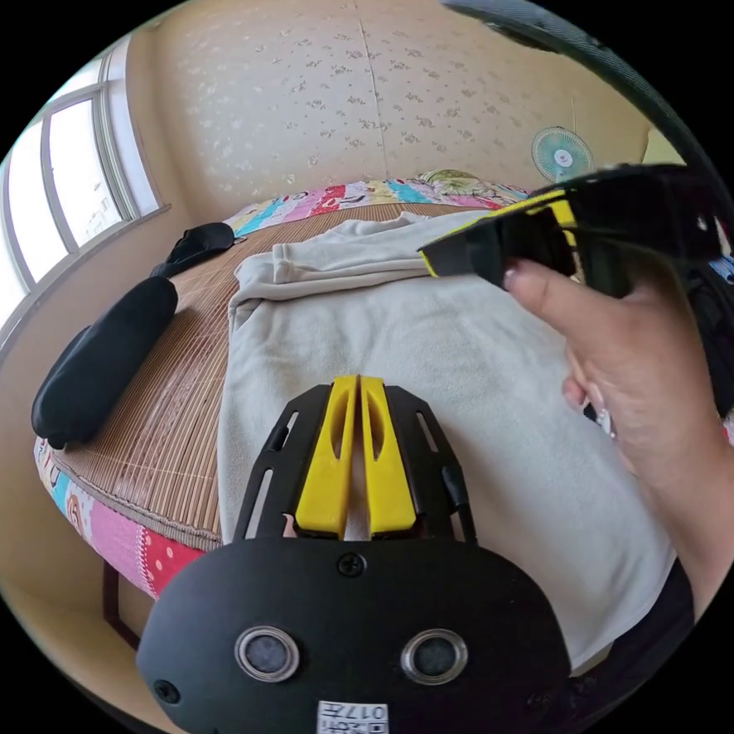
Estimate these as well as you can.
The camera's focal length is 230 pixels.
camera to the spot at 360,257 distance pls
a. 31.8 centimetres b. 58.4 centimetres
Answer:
a. 31.8 centimetres
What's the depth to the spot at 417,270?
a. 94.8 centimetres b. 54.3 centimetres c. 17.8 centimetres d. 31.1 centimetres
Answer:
d. 31.1 centimetres
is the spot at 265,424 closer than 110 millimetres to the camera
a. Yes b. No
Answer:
b. No
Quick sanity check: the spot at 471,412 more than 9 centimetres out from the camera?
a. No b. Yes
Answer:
b. Yes
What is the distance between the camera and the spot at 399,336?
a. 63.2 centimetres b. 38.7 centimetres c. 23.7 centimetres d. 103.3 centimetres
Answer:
c. 23.7 centimetres
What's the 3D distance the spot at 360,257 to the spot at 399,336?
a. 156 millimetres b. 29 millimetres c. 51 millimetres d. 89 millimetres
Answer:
a. 156 millimetres
